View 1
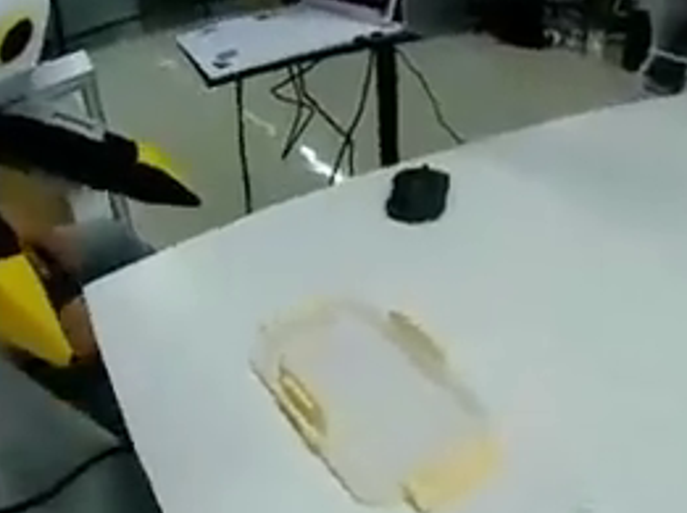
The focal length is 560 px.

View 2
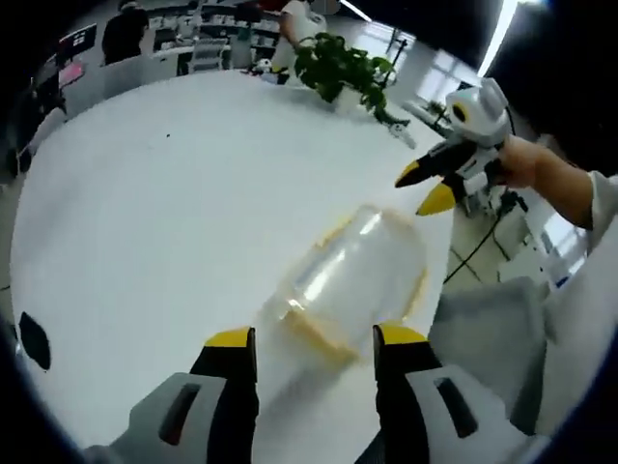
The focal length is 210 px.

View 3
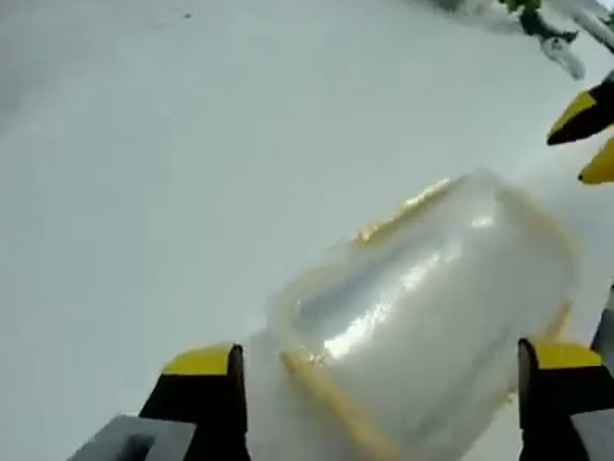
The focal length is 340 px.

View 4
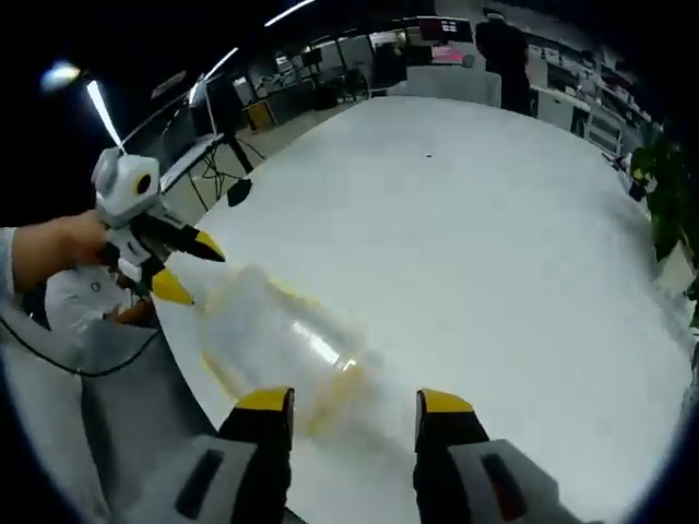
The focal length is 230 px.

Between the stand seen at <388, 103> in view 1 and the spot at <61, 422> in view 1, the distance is 0.81 m.
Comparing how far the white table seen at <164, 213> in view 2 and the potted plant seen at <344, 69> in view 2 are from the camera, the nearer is the white table.
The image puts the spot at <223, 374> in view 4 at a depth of 0.26 m.
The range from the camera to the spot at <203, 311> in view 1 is 0.47 m.
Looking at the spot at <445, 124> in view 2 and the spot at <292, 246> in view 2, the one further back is the spot at <445, 124> in view 2.
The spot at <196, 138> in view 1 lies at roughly 2.78 m from the camera.
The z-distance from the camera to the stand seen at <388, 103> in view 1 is 0.99 m.
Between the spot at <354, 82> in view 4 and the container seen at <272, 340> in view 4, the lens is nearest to the container seen at <272, 340> in view 4.
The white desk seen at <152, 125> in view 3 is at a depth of 0.27 m.
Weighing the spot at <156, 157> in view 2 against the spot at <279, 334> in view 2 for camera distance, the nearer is the spot at <279, 334> in view 2.
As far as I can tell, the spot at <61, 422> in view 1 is 0.32 m from the camera.
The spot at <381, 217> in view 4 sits 0.34 m from the camera.
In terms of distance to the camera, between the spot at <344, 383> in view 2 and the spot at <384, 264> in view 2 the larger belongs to the spot at <384, 264> in view 2.
